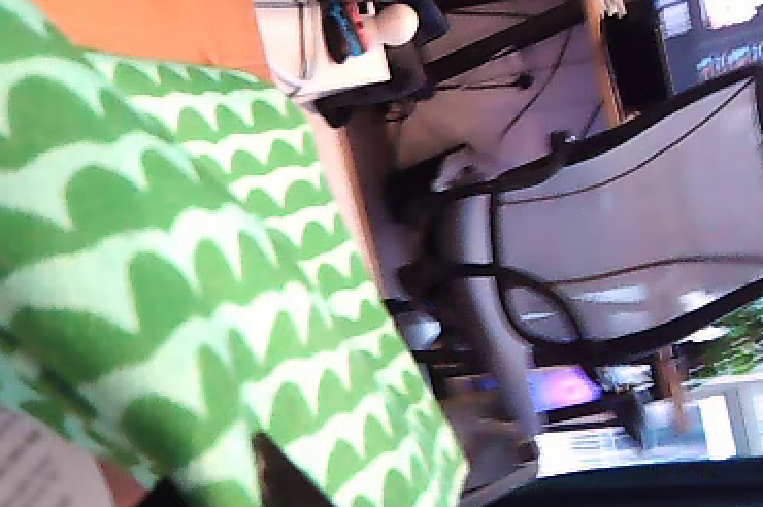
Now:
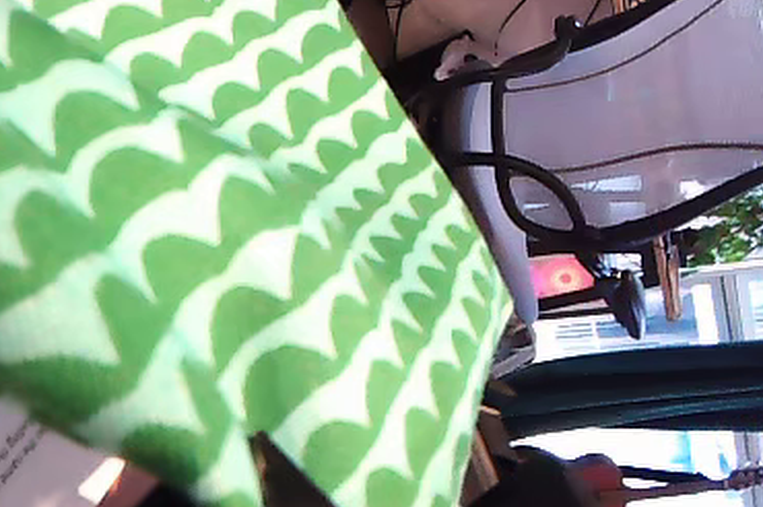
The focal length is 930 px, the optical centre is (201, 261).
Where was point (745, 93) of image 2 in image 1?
[742, 207]
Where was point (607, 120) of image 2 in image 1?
[603, 233]
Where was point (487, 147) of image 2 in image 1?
[485, 258]
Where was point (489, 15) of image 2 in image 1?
[486, 128]
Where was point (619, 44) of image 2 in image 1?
[614, 158]
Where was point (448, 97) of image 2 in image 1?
[446, 208]
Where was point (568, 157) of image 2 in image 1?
[567, 269]
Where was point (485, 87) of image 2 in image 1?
[482, 199]
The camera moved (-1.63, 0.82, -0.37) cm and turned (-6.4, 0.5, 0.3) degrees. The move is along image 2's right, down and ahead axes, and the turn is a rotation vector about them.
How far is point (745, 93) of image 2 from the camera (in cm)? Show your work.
In image 1: (742, 207)
Lens distortion: small
Without the rotation = (742, 207) rotated by (6.4, -0.5, -0.3) degrees = (738, 99)
Disparity in x = 738 - 745 = -7 px, too small to triangulate
Depth by eye ~ 142.4 cm
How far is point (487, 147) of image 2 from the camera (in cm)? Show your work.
In image 1: (485, 258)
Lens distortion: small
Without the rotation = (485, 258) rotated by (6.4, -0.5, -0.3) degrees = (478, 152)
Disparity in x = 478 - 487 = -9 px, too small to triangulate
Depth by eye ~ 159.7 cm
